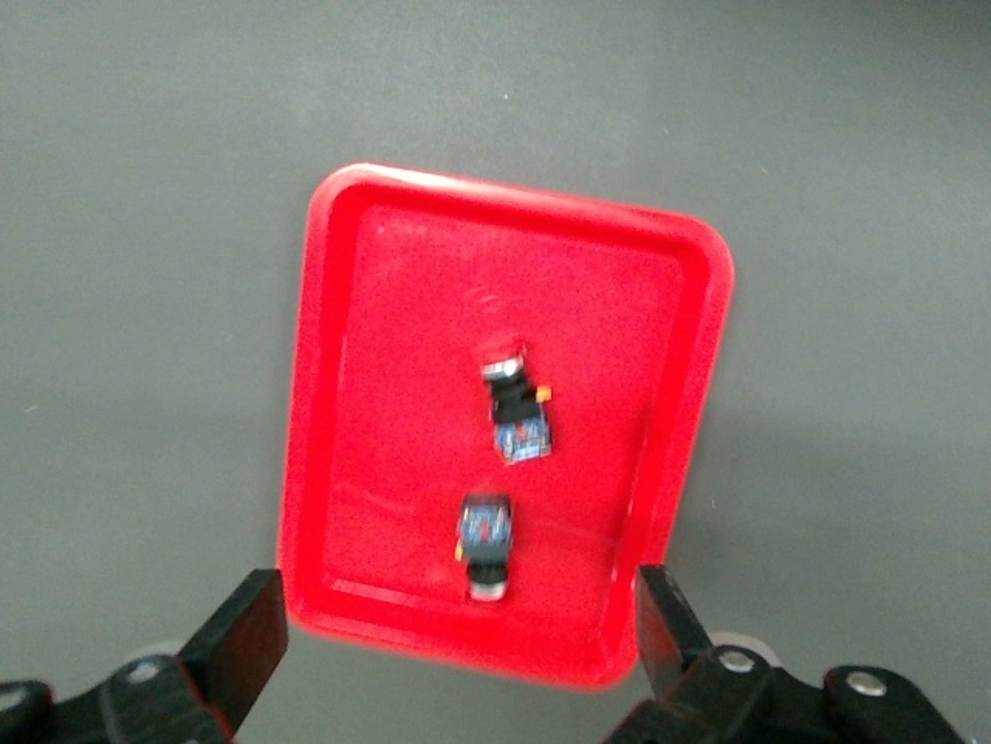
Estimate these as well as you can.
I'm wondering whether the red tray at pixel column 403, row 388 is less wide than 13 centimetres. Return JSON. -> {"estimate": false}
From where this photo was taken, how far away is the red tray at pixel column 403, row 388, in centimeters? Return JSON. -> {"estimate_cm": 42.3}
